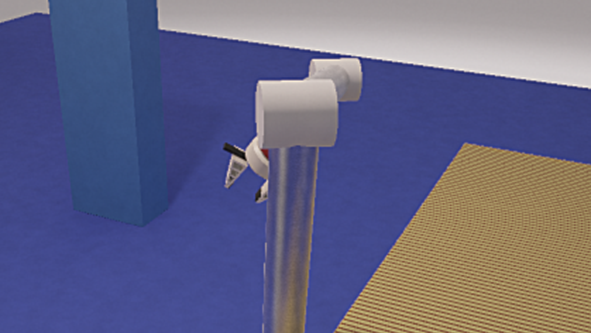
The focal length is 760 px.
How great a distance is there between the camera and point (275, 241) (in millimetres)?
677

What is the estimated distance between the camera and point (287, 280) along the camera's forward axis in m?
0.694

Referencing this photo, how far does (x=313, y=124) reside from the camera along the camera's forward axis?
60.9 cm

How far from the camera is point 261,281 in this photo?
273.5 cm
